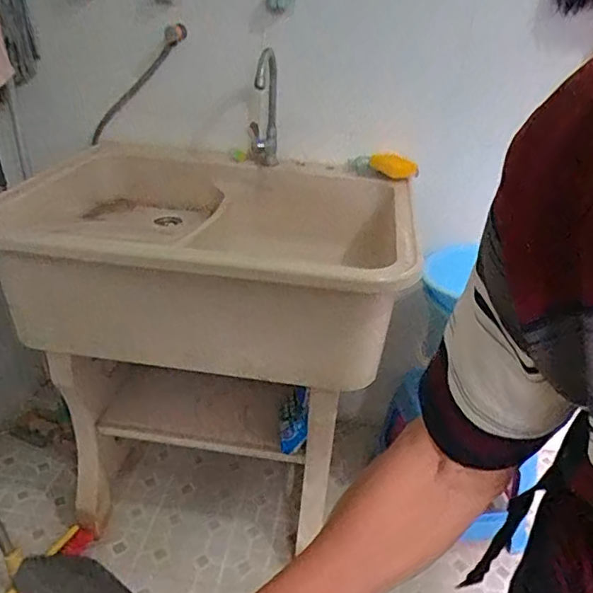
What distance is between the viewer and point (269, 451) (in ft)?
4.031

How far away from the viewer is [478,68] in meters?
1.599

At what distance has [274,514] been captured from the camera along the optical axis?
148.2 cm

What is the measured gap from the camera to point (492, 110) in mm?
1607

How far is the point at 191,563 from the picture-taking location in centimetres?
135.0

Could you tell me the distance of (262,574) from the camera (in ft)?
4.375

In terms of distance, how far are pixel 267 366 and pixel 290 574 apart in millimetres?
543

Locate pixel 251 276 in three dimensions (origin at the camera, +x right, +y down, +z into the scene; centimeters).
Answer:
(-6.7, -3.0, 83.6)

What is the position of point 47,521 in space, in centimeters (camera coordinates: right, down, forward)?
(-62.8, 56.6, 140.7)

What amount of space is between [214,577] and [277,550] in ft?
0.544

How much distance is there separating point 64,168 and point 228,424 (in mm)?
675

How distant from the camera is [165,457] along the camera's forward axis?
1.574m

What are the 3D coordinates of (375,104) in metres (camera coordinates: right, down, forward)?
(0.210, -0.511, 1.485)

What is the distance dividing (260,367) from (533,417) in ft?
2.301

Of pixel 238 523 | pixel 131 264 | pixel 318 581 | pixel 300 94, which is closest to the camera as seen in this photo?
pixel 318 581

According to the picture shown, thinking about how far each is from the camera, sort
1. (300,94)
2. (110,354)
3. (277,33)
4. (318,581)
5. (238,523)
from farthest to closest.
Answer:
(238,523) > (300,94) > (277,33) > (110,354) > (318,581)

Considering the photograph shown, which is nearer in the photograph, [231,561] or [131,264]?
[131,264]

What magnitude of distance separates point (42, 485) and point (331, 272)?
1.133 metres

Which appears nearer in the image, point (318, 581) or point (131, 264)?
point (318, 581)

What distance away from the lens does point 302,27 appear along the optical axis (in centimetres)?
123.5

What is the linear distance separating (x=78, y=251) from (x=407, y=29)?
108.5 centimetres

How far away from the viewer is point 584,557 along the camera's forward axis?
382 mm

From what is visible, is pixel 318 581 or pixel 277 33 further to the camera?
pixel 277 33
